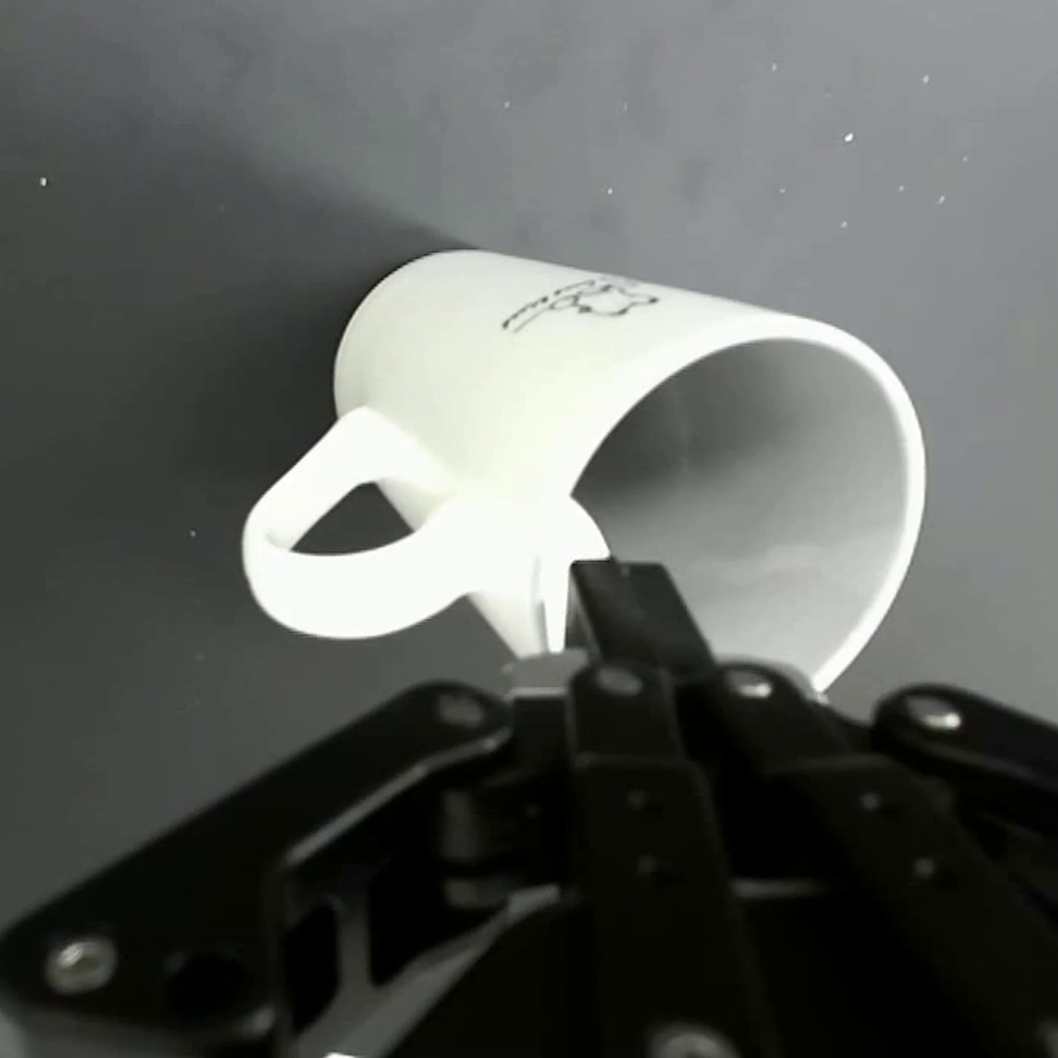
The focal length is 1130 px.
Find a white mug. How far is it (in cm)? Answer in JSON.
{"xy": [590, 413], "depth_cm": 18.4}
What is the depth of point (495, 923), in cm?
12.2
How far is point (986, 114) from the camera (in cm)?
35.4
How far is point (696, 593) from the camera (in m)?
0.26
